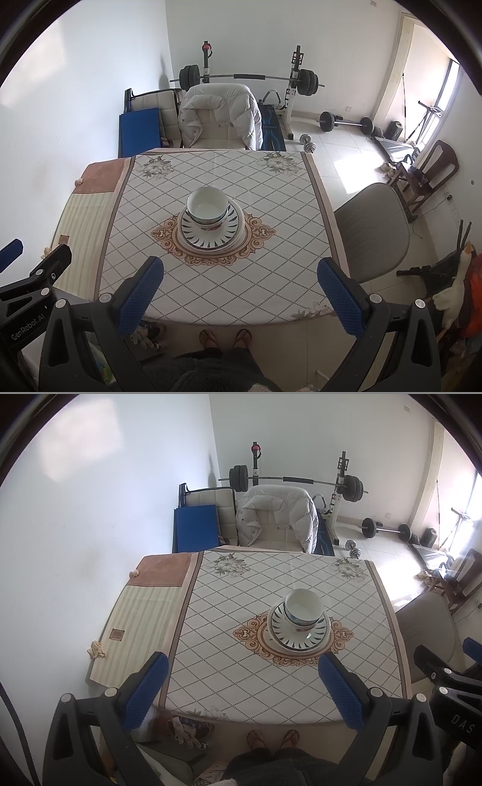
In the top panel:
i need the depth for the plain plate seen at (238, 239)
~58.6 centimetres

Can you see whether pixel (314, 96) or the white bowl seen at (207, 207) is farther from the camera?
pixel (314, 96)

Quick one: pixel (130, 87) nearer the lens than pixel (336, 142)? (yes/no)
yes

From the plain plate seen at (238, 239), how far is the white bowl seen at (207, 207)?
~15.3 centimetres

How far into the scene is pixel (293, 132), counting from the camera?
~215.7 centimetres

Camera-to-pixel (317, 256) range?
~55.4 centimetres

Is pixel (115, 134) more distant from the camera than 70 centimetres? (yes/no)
yes

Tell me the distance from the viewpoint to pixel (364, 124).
~224.5 centimetres

